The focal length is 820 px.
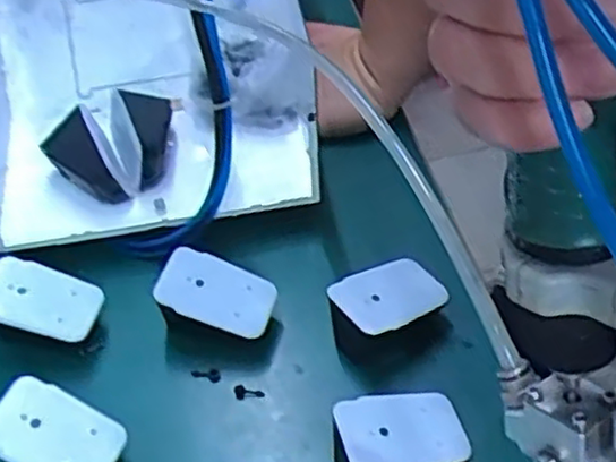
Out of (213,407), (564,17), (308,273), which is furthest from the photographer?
(308,273)

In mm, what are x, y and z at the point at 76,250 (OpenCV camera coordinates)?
(-155, 13, 543)

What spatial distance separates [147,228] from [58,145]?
0.298 ft

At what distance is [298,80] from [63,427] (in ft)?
0.947

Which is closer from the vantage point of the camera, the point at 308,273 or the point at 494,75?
the point at 494,75

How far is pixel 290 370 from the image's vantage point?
50.0 centimetres

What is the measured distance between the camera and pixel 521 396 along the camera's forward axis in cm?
28.2

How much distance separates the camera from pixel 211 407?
0.482 metres

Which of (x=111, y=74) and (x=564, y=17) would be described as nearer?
(x=564, y=17)

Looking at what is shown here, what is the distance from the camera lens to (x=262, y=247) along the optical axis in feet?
1.816

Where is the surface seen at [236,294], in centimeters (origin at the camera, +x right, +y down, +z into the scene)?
(-4.4, 3.9, 49.8)

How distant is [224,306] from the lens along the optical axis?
492 mm

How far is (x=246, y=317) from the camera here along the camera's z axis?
1.606ft

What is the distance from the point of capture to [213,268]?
19.96 inches

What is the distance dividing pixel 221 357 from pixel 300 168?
0.558ft

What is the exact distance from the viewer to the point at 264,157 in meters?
0.600

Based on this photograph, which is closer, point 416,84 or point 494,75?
point 494,75

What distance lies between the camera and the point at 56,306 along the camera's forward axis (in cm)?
49.9

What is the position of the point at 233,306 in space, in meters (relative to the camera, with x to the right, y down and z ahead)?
(-0.045, 0.046, 0.493)

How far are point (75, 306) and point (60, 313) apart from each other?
0.010 m

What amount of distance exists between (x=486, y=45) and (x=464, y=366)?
332 millimetres

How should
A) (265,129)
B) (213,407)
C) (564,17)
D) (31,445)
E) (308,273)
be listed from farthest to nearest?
(265,129) > (308,273) > (213,407) > (31,445) > (564,17)

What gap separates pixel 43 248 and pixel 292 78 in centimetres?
20.9
